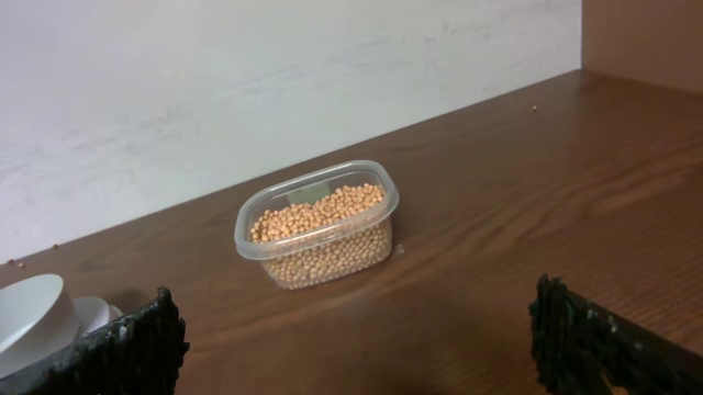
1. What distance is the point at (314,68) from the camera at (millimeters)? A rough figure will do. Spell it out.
five hundred sixty-four millimetres
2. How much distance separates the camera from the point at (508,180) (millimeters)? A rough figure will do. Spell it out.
four hundred eighteen millimetres
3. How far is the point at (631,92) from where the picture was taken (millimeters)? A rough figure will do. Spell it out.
five hundred twenty millimetres
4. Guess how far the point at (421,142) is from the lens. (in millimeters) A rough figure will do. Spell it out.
five hundred sixty-eight millimetres
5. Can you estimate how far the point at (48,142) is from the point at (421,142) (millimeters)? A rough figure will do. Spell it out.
five hundred sixty-seven millimetres
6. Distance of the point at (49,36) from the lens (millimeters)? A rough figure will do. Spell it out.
four hundred seventy-six millimetres
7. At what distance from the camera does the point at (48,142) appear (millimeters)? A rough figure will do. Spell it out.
five hundred thirty millimetres
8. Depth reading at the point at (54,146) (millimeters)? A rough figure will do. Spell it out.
five hundred thirty-five millimetres
